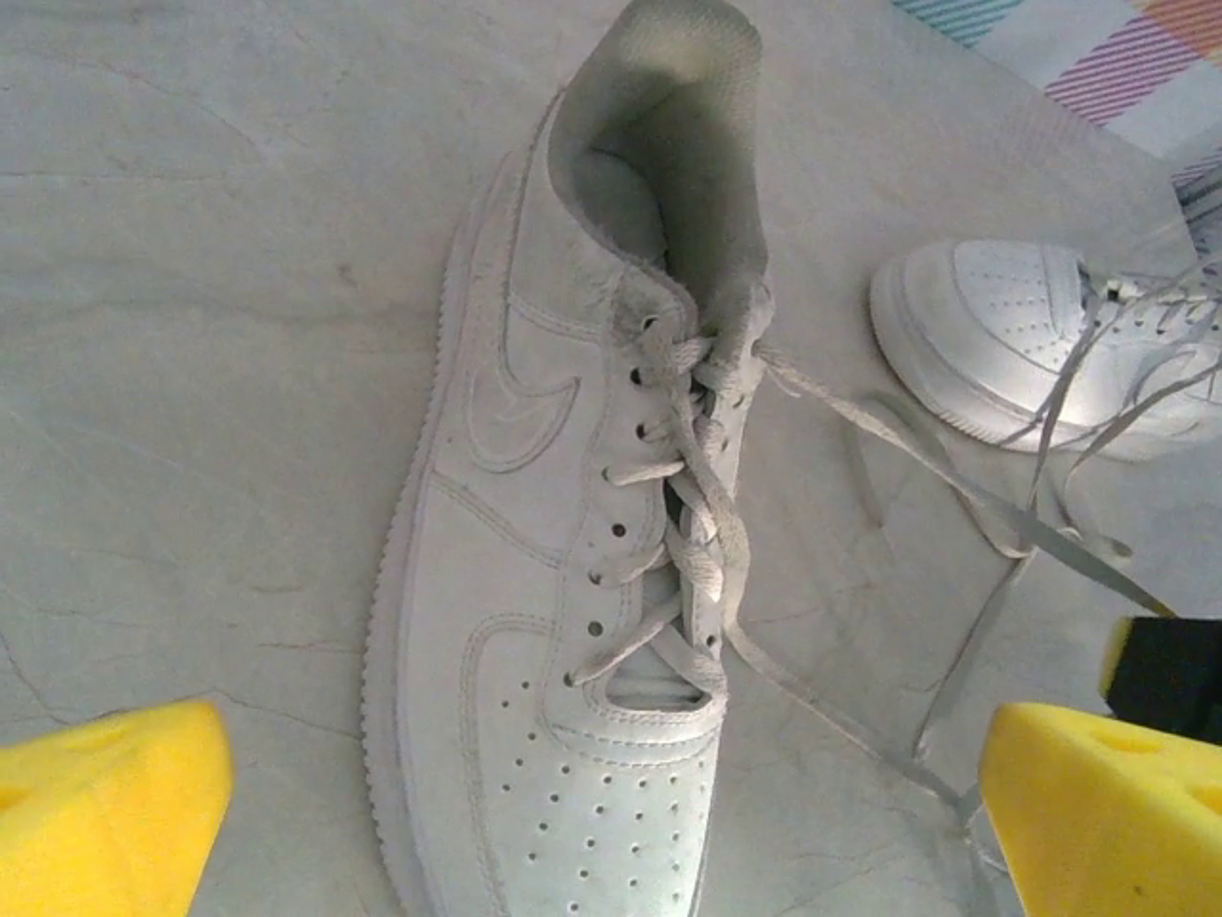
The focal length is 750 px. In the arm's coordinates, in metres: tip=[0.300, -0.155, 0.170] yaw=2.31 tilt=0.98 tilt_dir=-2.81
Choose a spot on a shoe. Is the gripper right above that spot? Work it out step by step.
Shoe: at (982, 323)
Going straight down, the gripper lands at: (340, 771)
Offset right in the picture ~ 0.266 m
Offset up in the picture ~ 0.201 m
Picture right, in the arm's axes = (cos(yaw), sin(yaw)) = (cos(2.31), sin(2.31)) = (-0.674, 0.739)
Picture up, in the arm's axes = (-sin(yaw), cos(yaw)) = (-0.739, -0.674)
Move = offset right * picture right + offset up * picture up = 0.266 * (-0.674, 0.739) + 0.201 * (-0.739, -0.674) = (-0.328, 0.061) m
New position = tip + move = (0.300, -0.155) + (-0.328, 0.061) = (-0.028, -0.094) m
Distance to move = sqrt((-0.328)**2 + 0.061**2) = 0.334 m
Lined up (within 0.02 m)? 0.334 >= 0.02, so no
